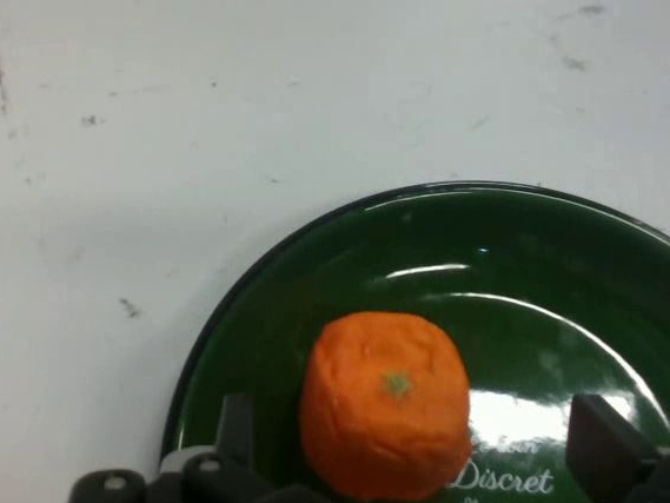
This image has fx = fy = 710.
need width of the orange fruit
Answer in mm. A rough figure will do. 56
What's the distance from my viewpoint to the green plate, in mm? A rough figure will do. 263
